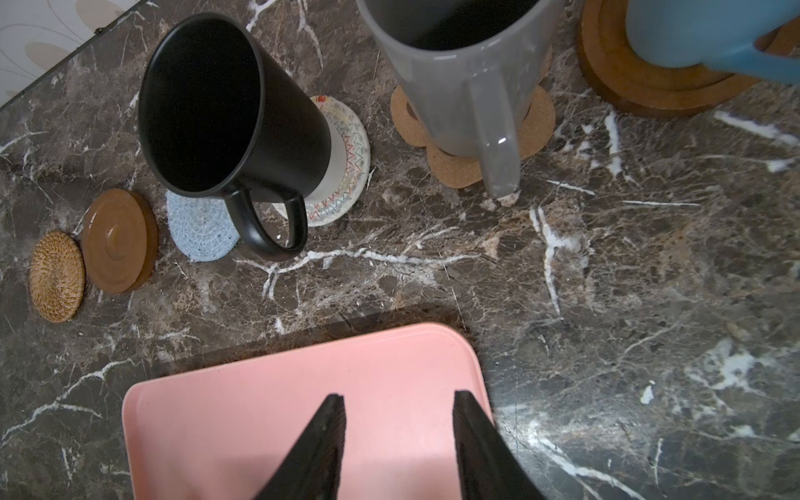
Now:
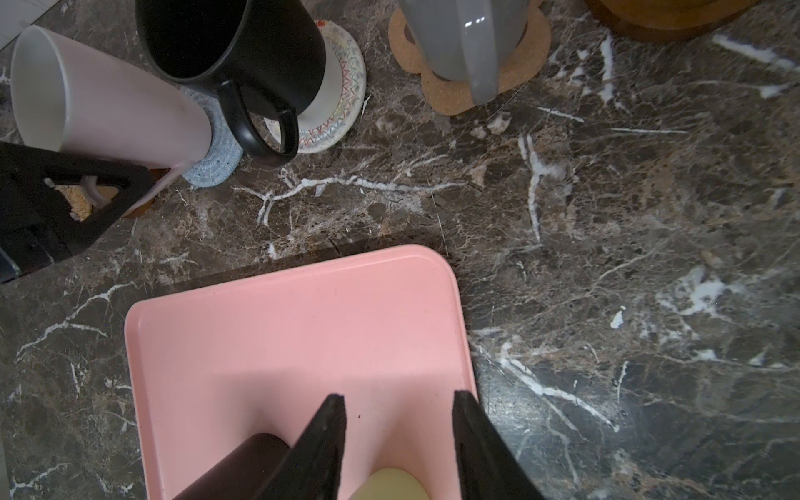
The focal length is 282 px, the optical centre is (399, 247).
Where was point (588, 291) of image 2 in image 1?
[614, 365]
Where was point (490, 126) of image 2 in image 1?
[500, 199]
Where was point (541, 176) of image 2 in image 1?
[556, 249]
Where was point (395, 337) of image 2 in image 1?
[415, 416]
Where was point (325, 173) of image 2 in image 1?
[332, 245]
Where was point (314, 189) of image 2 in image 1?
[321, 261]
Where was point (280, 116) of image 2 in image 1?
[288, 204]
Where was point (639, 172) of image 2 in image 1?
[655, 244]
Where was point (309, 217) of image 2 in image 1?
[317, 290]
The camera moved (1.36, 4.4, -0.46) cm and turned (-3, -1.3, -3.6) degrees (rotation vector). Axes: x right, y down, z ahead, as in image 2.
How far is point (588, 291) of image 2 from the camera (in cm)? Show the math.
Same point in image 1: (614, 365)
Lens distortion: small
Without the rotation = (614, 365) rotated by (3, 1.3, 3.6) degrees = (612, 363)
Shift in y = 363 - 291 = 72 px
Pixels from centre = 363 - 247 = 116 px
Depth = (focal length * move down - pixels from centre * move ahead) / shift = (282 * 4.4 - 116 * (-0.46)) / 72 = (1240.8 - (-53.36)) / 72 = 1294.16 / 72 = 18.0 cm
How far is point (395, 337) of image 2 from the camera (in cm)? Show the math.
Same point in image 1: (415, 416)
Lens distortion: small, but non-square pixels can throw off triangulation
Depth by eye: about 22.9 cm
